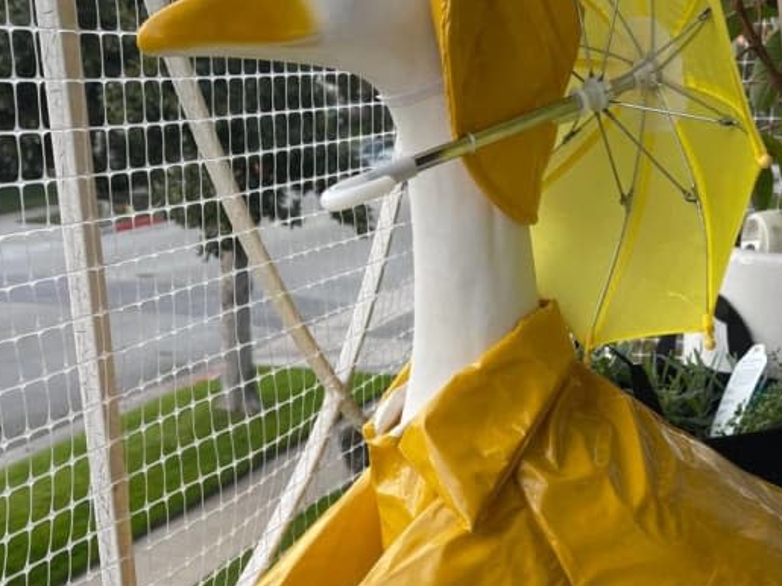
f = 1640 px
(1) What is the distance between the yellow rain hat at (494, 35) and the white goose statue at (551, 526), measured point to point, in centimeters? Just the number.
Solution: 26.4
